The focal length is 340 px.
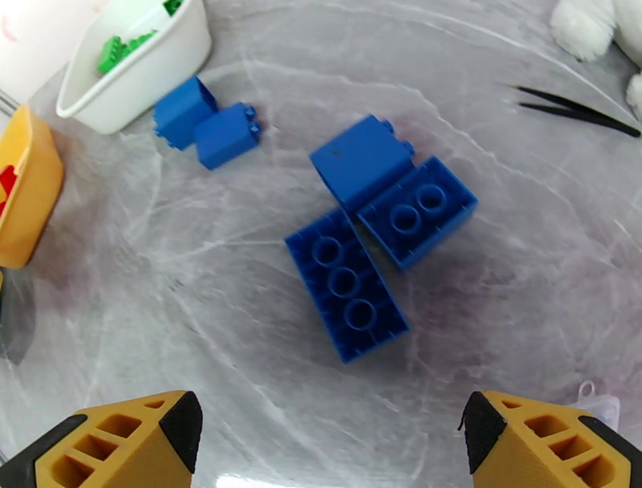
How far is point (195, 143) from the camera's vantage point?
202 millimetres

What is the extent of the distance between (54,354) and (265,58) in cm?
31.9

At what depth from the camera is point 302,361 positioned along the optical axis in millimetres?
164

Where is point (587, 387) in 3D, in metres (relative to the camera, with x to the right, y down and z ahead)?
(0.135, 0.074, 0.122)

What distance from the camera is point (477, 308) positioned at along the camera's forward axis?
0.15 metres

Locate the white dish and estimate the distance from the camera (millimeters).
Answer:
[152,76], 215 millimeters

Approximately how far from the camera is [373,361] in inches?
6.15

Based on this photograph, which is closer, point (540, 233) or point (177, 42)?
point (540, 233)

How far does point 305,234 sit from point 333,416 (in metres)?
0.09

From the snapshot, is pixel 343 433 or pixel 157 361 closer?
pixel 343 433

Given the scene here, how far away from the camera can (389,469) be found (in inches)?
5.45

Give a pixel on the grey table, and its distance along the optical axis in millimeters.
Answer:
[201, 321], 184 millimeters

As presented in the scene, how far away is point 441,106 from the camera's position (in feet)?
0.60

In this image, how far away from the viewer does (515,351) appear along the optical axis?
140 millimetres

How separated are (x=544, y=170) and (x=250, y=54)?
0.23 m

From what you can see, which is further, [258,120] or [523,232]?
[258,120]

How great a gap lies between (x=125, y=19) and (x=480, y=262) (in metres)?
0.49

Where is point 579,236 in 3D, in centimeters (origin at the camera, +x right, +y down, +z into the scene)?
(13.5, -0.5, 14.4)

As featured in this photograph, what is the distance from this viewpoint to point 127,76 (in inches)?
7.84
